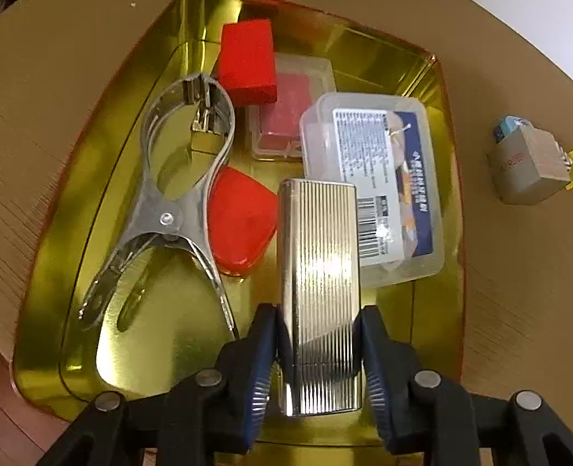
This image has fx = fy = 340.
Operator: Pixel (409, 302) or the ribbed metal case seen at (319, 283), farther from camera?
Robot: pixel (409, 302)
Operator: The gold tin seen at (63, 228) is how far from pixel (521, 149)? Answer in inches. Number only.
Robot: 11.7
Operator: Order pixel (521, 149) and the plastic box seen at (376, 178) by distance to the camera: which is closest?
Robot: plastic box seen at (376, 178)
